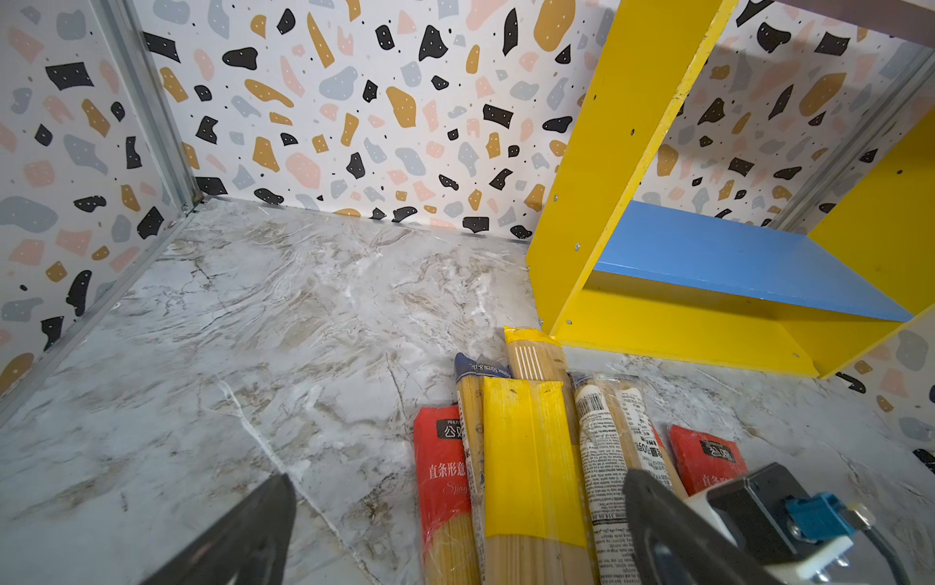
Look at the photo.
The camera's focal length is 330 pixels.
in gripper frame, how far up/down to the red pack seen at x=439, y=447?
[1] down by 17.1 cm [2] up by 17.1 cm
[1] down by 17.1 cm
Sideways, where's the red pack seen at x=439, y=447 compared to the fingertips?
Left by 1.8 cm.
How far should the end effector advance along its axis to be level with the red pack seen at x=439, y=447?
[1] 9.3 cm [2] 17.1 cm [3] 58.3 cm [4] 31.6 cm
[2] 17.1 cm
